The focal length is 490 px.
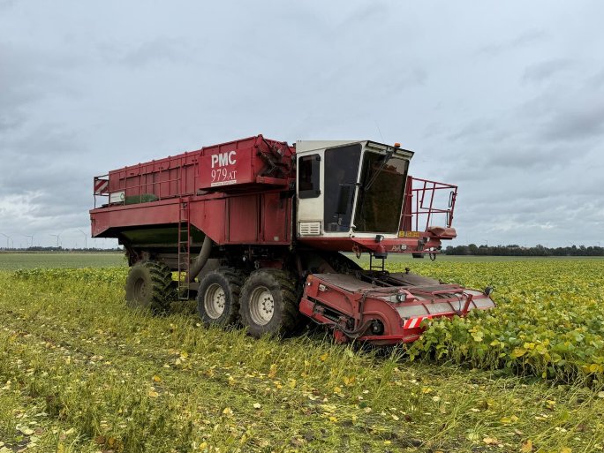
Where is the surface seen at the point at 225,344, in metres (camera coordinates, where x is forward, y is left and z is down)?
(7.22, 1.13, 1.75)

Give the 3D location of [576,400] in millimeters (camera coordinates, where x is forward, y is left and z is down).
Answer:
(4939, -2810, 1782)

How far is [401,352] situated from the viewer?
6.71 m

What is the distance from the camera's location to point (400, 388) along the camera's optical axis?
17.4 feet

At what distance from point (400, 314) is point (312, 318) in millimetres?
1591

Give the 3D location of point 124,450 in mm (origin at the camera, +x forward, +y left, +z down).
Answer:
(3622, 1310, 1660)

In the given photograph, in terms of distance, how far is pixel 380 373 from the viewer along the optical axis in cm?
574

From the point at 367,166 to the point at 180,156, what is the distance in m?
4.93

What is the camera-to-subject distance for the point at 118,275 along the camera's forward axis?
62.4 feet

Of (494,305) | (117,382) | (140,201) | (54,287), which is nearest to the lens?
(117,382)

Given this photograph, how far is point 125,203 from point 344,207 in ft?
22.1

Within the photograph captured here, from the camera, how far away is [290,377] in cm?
566

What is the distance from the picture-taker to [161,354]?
6815 millimetres

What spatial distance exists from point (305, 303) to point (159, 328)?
2.84 metres

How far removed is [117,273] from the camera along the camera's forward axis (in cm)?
1989

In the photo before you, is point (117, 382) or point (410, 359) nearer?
point (117, 382)

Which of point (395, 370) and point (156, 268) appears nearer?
point (395, 370)

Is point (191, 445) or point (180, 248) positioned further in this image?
point (180, 248)

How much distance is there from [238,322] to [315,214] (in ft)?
8.23

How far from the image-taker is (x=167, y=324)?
9.01 metres

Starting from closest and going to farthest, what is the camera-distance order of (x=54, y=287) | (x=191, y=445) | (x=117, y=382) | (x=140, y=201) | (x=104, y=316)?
(x=191, y=445) → (x=117, y=382) → (x=104, y=316) → (x=140, y=201) → (x=54, y=287)

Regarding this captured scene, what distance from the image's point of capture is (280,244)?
26.0ft

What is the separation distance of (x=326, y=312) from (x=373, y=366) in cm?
120
